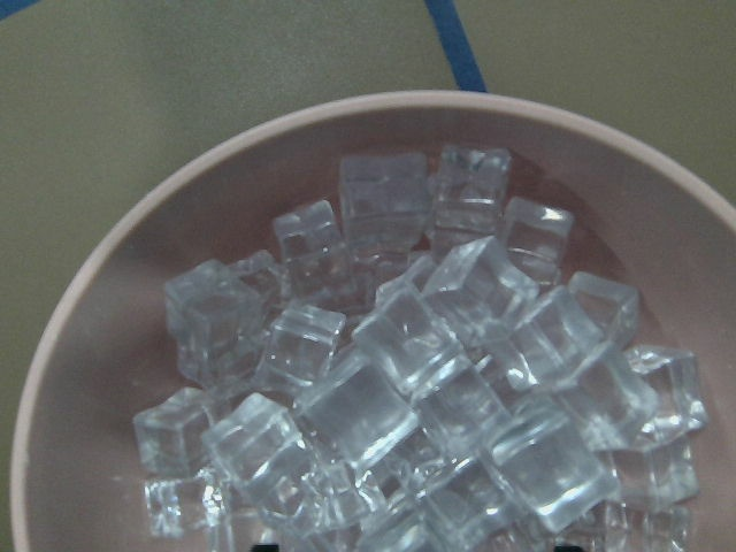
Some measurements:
Find any ice. Give the pixel, then the depth in m.
(396, 378), 0.15 meters

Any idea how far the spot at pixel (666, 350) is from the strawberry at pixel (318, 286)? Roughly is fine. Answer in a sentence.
I'd need a view that shows the strawberry, and this one doesn't.

